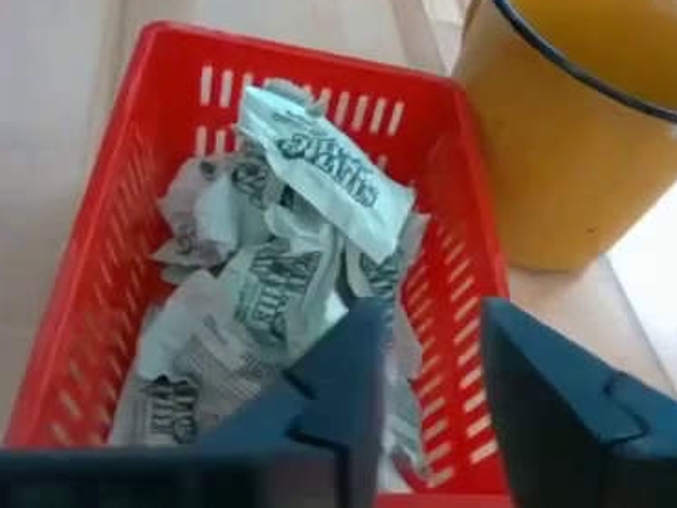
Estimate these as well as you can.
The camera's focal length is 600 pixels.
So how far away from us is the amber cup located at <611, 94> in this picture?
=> 0.168 metres.
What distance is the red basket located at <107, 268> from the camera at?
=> 0.158 metres.
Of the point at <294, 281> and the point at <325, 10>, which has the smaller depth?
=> The point at <294, 281>.
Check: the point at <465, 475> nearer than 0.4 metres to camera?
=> Yes.
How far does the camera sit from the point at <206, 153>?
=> 0.225 metres.
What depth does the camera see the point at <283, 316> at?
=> 0.166 metres.
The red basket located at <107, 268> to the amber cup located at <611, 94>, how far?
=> 0.148 metres.
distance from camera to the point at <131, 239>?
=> 0.178 metres.
